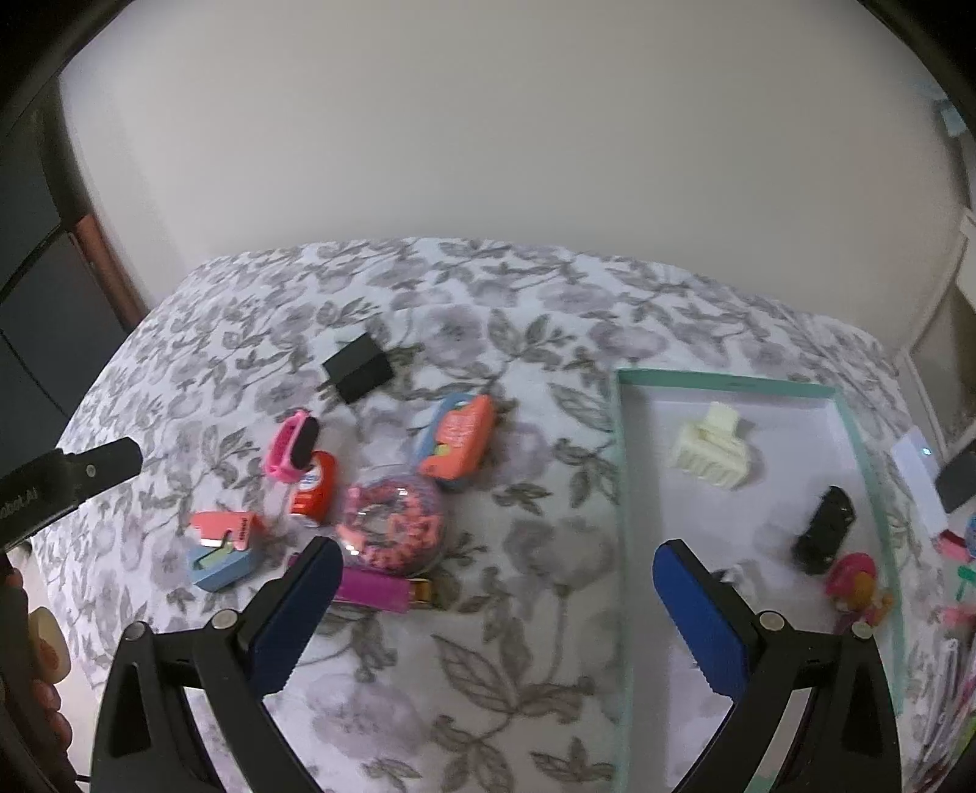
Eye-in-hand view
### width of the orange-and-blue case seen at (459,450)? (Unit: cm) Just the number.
4.6

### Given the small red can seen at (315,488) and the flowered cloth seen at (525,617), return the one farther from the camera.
small red can

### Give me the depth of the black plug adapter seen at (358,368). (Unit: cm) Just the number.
29.4

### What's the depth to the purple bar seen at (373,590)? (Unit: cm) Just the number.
18.9

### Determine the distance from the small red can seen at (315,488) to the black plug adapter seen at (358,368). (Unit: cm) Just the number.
10.7

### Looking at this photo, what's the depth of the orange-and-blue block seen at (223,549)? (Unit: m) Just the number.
0.215

